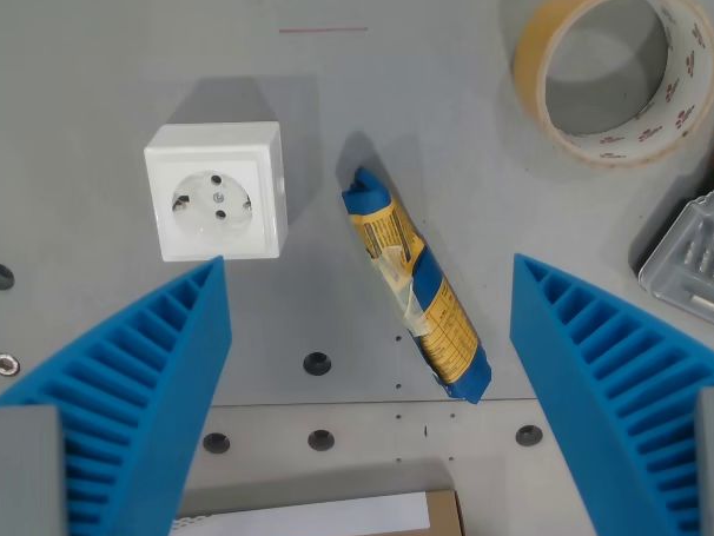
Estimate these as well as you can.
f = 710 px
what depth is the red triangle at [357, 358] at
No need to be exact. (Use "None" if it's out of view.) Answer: None
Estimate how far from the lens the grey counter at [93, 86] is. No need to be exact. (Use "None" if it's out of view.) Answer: 0.38 metres
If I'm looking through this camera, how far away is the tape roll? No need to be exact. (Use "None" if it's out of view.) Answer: 0.38 metres
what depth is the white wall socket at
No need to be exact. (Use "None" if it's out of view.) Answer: 0.37 metres
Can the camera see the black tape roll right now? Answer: no
